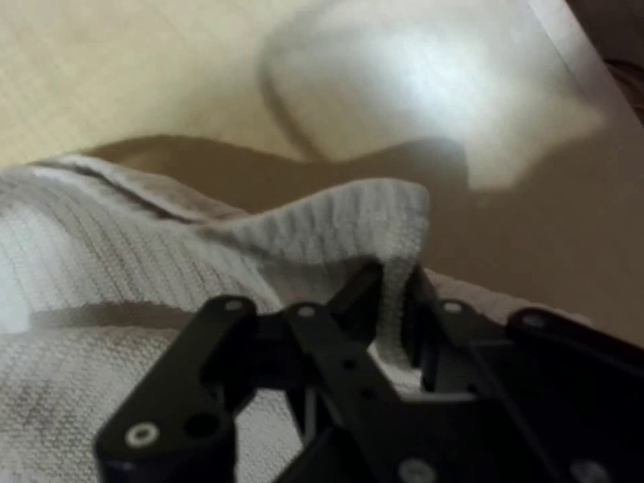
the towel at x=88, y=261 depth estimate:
17.1 cm
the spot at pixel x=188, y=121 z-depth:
20.8 cm
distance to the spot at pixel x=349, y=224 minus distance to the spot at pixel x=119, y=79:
-3.7 cm
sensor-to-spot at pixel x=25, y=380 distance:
14.9 cm
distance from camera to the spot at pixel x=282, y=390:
12.1 cm
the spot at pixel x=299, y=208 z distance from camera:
16.2 cm
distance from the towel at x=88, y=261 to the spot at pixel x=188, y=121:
7.4 cm
